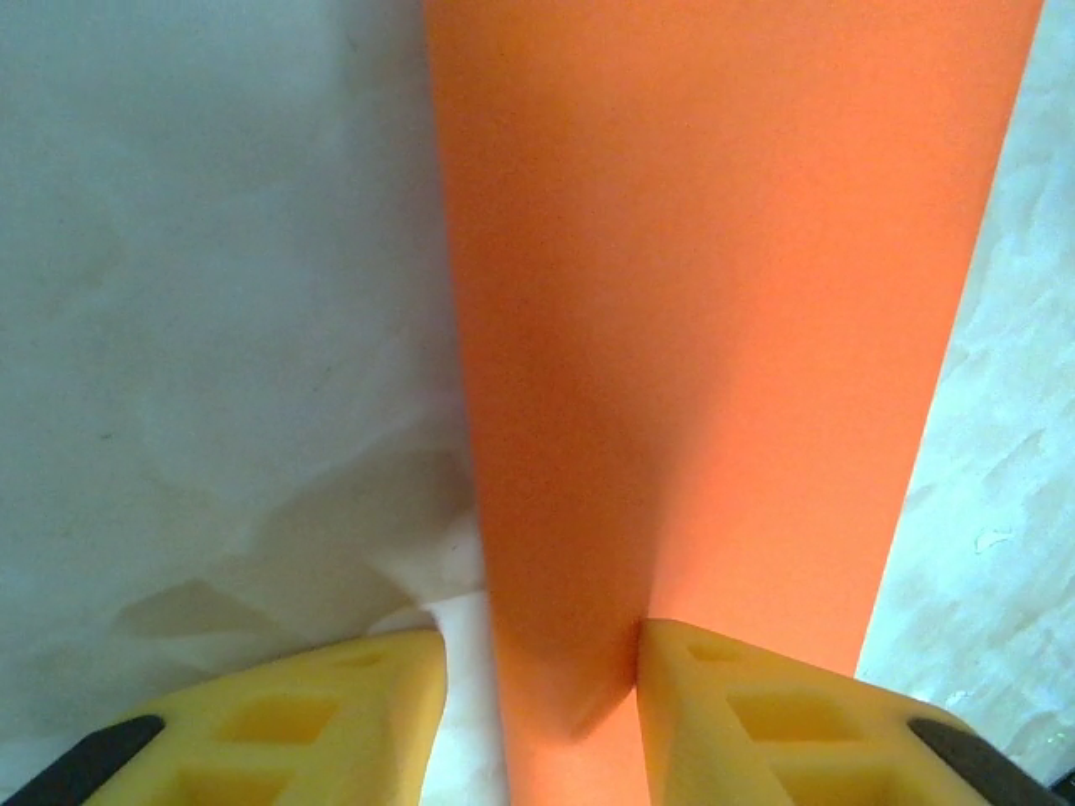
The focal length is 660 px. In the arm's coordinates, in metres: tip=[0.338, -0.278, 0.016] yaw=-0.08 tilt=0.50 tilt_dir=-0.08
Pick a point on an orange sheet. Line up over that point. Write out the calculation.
Orange sheet: at (718, 200)
Where the gripper would land: (532, 649)
Offset right in the image: about 0.023 m
Offset up in the image: about 0.060 m
Image right, in the arm's axes = (cos(yaw), sin(yaw)) = (cos(-0.08), sin(-0.08)) = (0.997, -0.080)
Image up, in the arm's axes = (-sin(yaw), cos(yaw)) = (0.080, 0.997)
Move = offset right * image right + offset up * image up = 0.023 * (0.997, -0.080) + 0.060 * (0.080, 0.997) = (0.028, 0.058) m
New position = tip + move = (0.338, -0.278) + (0.028, 0.058) = (0.366, -0.220) m
Length of the move = sqrt(0.028^2 + 0.058^2) = 0.064 m
Lined up before moving (within 0.02 m)? 0.064 >= 0.02, so no
